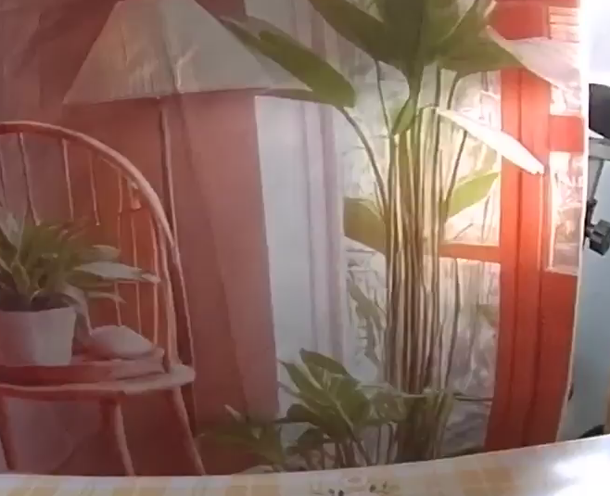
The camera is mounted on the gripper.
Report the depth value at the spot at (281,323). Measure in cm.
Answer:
86.9 cm, roughly.
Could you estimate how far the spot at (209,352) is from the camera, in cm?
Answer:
The camera is 88.8 cm from the spot at (209,352).
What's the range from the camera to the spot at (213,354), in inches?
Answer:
The spot at (213,354) sits about 34.9 in away.
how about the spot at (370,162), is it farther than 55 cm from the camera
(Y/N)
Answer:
Y
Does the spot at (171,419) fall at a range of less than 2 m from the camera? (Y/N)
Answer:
Y
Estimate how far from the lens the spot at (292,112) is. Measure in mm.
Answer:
That's 783 mm.
